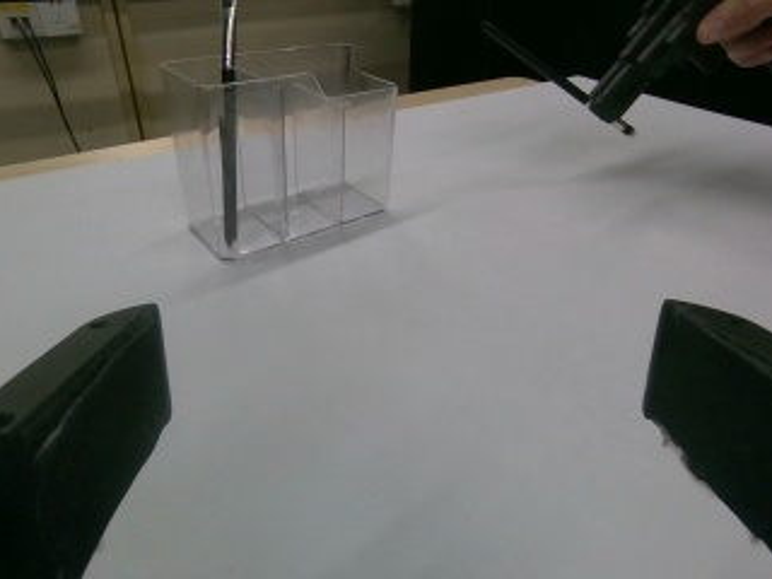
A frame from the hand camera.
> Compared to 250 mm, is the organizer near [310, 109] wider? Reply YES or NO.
NO
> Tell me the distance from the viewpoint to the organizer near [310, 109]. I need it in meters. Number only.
0.287
